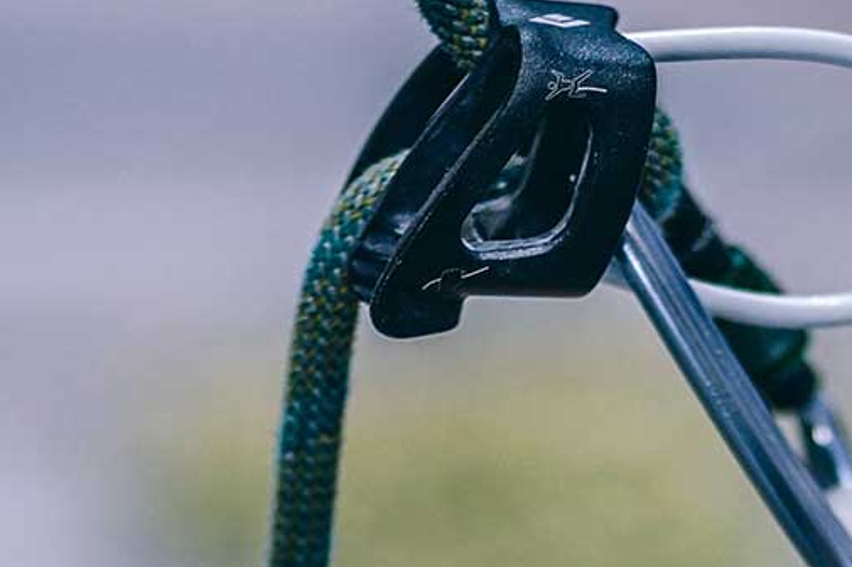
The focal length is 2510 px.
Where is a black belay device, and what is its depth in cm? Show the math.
Position in the image: (493, 130)
Edge pixels: (382, 333), (614, 12)
Apparent size = sqrt((614 - 382)**2 + (333 - 12)**2) = 396 px
Physical size ~ 6.8 cm
Depth = focal length * physical size / apparent size = 2510 * 6.8 / 396 = 43.1 cm
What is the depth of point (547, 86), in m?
0.420
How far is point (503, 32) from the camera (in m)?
0.424
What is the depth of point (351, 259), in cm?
44.3
